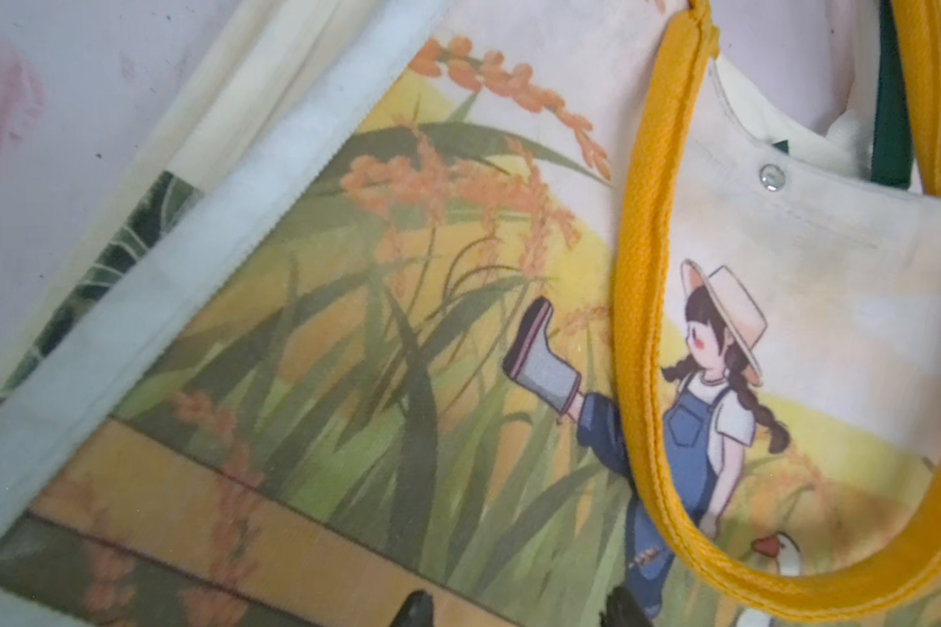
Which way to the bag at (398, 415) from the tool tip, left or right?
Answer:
left
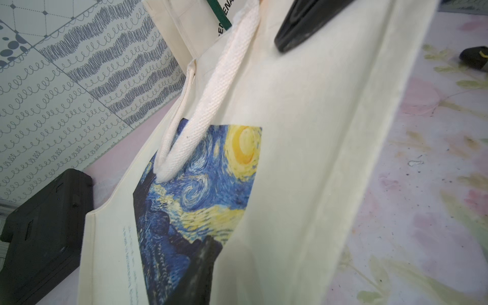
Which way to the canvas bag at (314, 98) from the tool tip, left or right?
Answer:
right
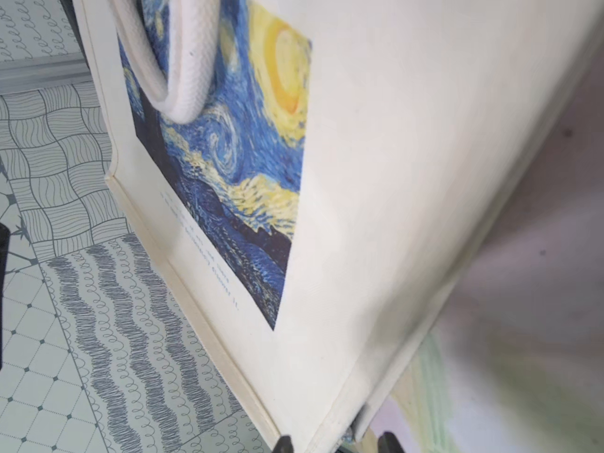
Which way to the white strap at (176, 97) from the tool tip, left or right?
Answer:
left
